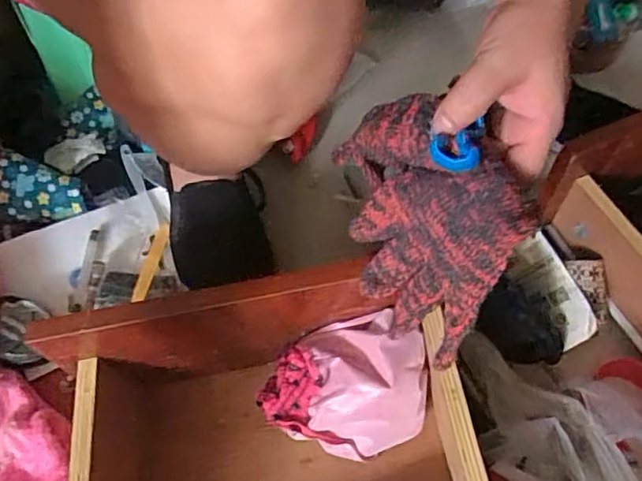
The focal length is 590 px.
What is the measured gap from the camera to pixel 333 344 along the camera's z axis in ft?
1.44

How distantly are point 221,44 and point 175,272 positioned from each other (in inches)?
16.00

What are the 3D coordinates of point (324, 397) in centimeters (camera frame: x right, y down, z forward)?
(0.3, 11.1, 41.9)

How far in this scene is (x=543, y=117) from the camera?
334 millimetres

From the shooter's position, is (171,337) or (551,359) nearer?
(171,337)

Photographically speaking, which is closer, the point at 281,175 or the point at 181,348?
the point at 181,348

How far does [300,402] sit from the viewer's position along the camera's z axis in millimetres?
425

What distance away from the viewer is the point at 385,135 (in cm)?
36.5

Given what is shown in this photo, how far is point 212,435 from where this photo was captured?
0.47 metres

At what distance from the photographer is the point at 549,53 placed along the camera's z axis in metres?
0.33

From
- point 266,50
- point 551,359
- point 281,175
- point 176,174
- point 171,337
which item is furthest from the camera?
point 281,175

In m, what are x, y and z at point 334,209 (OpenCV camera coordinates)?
(0.016, -0.035, 0.669)

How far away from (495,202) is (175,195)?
1.214ft

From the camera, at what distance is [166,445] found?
46.1 cm

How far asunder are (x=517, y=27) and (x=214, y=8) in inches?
7.19

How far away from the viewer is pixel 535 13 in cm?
33.0

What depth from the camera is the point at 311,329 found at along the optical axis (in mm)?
460

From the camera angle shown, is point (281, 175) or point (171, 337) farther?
point (281, 175)

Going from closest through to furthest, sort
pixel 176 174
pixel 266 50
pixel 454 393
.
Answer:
1. pixel 266 50
2. pixel 454 393
3. pixel 176 174

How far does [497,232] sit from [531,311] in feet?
0.76

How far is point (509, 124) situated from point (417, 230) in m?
0.08

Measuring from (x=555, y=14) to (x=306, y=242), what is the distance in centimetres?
37.8

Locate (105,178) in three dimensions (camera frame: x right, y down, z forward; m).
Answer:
(-0.236, -0.068, 0.650)
